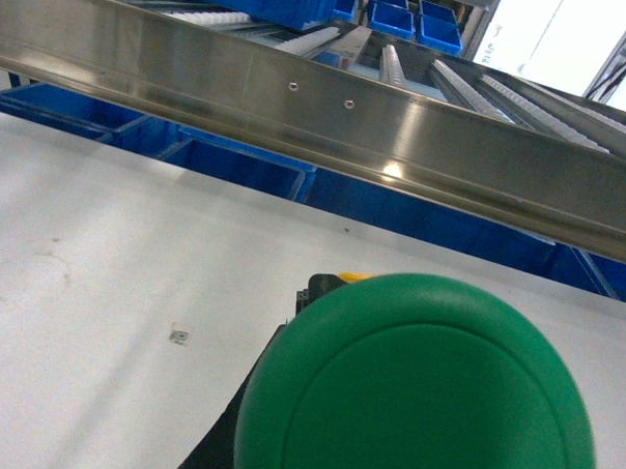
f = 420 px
If you measured straight from the green button seen at (411, 388) to the spot at pixel (52, 428) with a ruler, what would you get? 0.294 metres
Which has the larger distance to the camera, the green button seen at (411, 388) or the spot at pixel (52, 428)? the spot at pixel (52, 428)
How far off is the spot at pixel (111, 153) from the spot at pixel (18, 268)? 0.204 metres
Depth reading at the spot at pixel (347, 372)? 0.066 metres
